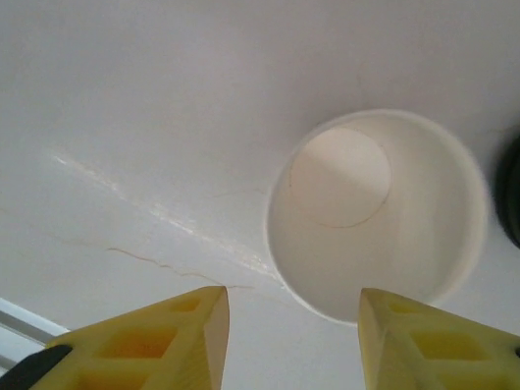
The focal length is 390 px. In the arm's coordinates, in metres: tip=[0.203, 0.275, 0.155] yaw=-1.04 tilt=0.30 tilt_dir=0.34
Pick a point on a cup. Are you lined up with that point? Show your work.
Cup: at (378, 206)
Where the gripper would land: (280, 182)
Gap right in the image: about 0.061 m
Gap up in the image: about -0.016 m
Image right, in the arm's axes = (cos(yaw), sin(yaw)) = (cos(-1.04), sin(-1.04)) = (0.506, -0.862)
Image up, in the arm's axes = (-sin(yaw), cos(yaw)) = (0.862, 0.506)
Move = gap right * image right + gap up * image up = 0.061 * (0.506, -0.862) + (-0.016) * (0.862, 0.506) = (0.017, -0.061) m
Target = tip + move = (0.203, 0.275) + (0.017, -0.061) = (0.220, 0.214) m
Length of the move = sqrt(0.017^2 + (-0.061)^2) = 0.063 m
Lined up (within 0.02 m)? 0.063 >= 0.02, so no
